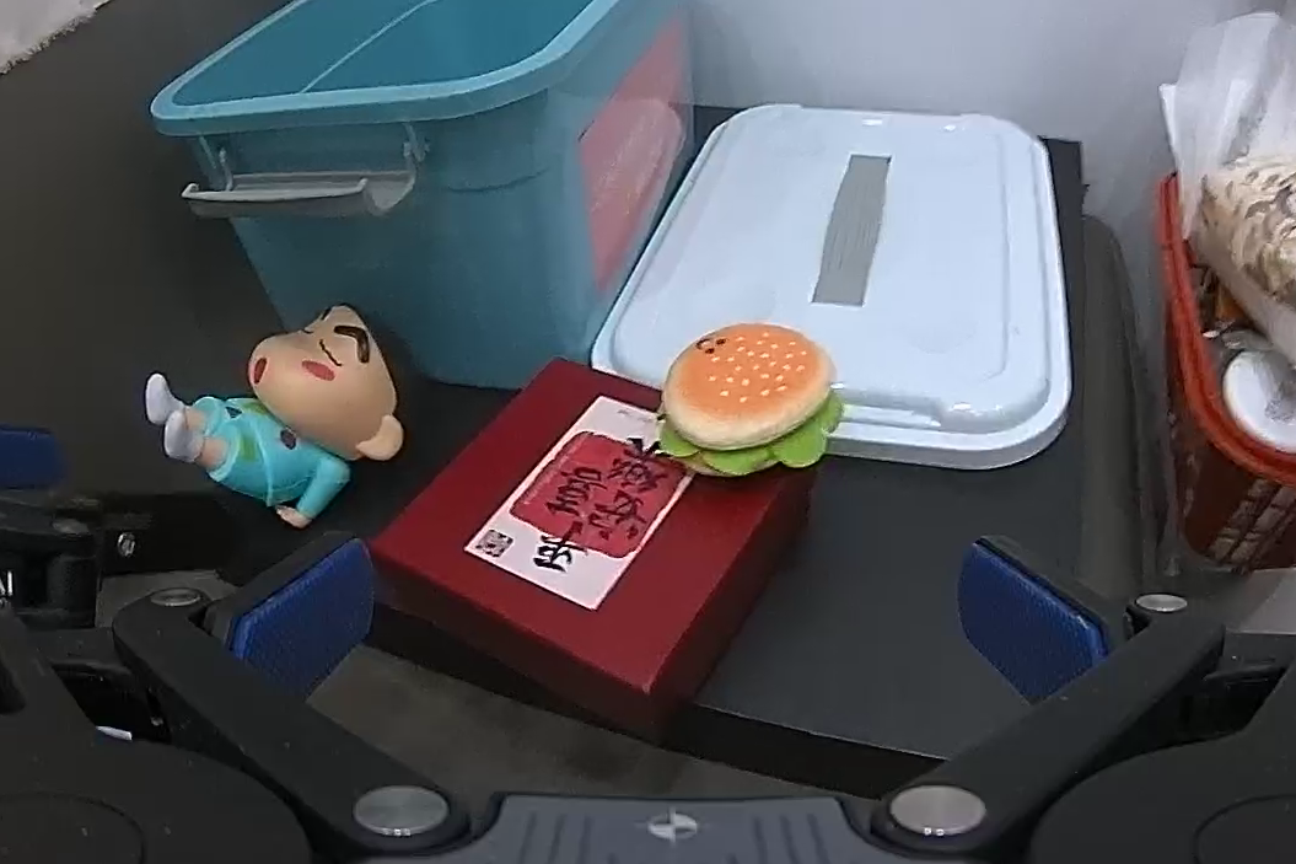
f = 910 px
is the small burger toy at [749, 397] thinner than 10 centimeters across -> yes
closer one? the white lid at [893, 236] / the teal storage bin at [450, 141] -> the teal storage bin
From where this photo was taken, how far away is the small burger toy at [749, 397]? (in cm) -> 27.8 centimeters
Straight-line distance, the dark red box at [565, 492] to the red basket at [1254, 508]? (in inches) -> 10.2 inches
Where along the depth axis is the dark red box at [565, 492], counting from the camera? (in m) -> 0.294 meters
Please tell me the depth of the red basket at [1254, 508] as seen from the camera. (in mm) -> 295 millimeters
